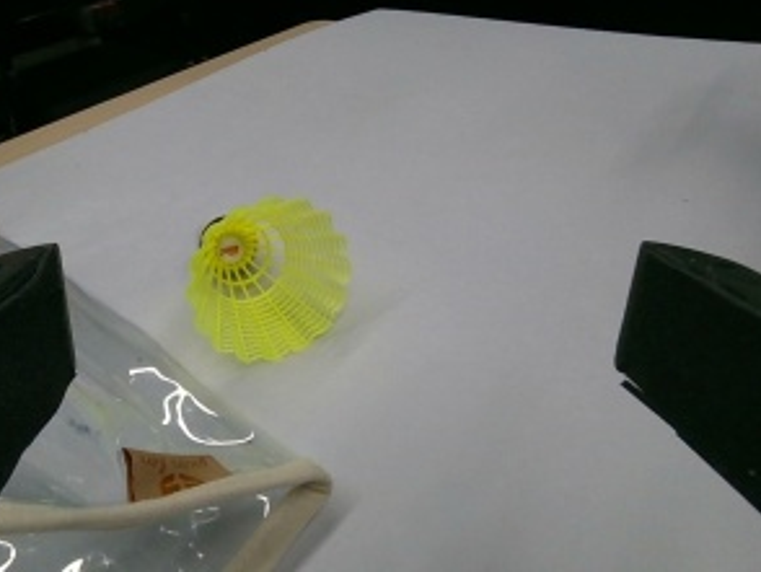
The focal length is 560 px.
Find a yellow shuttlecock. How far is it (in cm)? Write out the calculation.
Pixel: (296, 275)
Endpoints: (245, 208), (293, 350)
Apparent size = √((293 - 245)² + (350 - 208)²) = 150 px
Physical size ≈ 6.1 cm
Depth = focal length · physical size / apparent size = 560 · 6.1 / 150 = 22.8 cm
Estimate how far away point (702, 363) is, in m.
0.075
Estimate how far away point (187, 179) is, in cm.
35.2
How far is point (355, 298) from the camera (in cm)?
25.1
